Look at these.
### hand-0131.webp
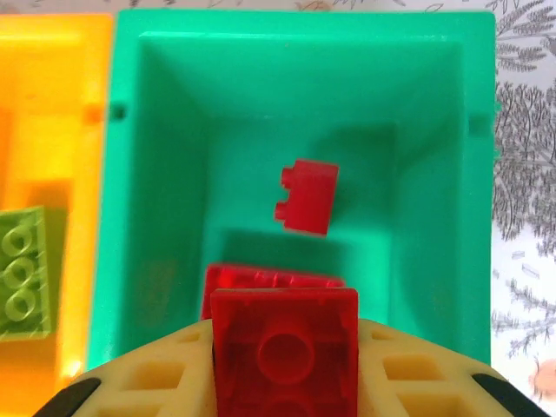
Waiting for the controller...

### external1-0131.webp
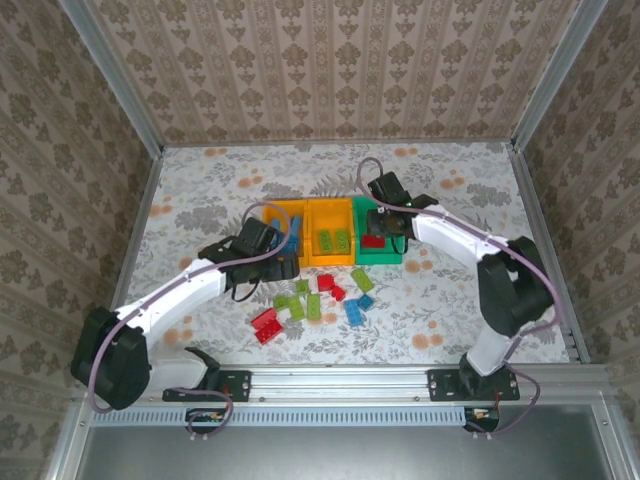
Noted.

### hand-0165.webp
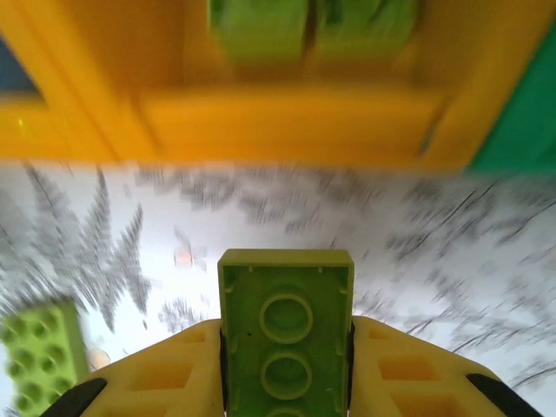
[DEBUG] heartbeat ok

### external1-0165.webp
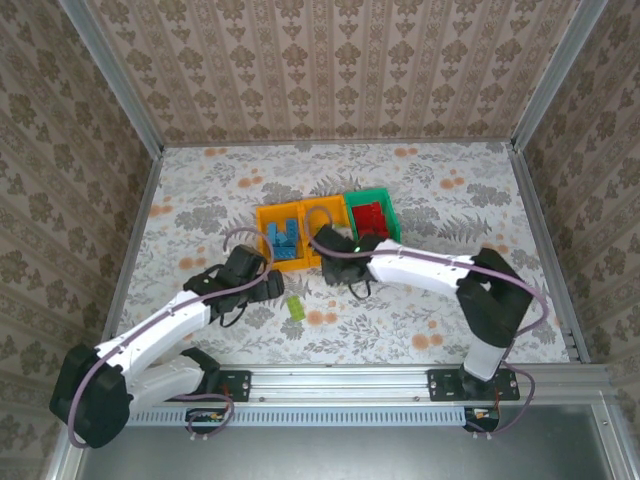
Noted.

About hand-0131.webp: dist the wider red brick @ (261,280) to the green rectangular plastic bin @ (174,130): 0.07 m
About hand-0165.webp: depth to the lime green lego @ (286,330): 0.08 m
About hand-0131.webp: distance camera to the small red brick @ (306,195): 0.15 m
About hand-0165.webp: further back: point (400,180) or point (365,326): point (400,180)
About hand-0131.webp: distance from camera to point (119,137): 0.11 m
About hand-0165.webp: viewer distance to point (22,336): 0.15 m
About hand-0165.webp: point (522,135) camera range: 0.10 m
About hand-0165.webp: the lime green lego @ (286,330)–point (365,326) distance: 0.02 m
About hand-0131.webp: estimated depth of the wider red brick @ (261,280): 0.15 m
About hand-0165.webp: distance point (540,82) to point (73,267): 0.19 m
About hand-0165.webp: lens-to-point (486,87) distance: 0.09 m
